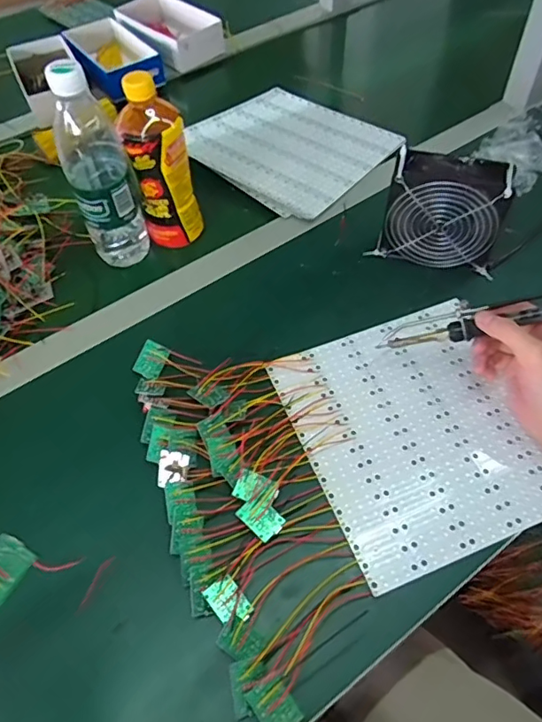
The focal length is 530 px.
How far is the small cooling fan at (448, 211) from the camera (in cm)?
57.5
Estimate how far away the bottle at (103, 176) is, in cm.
56.0
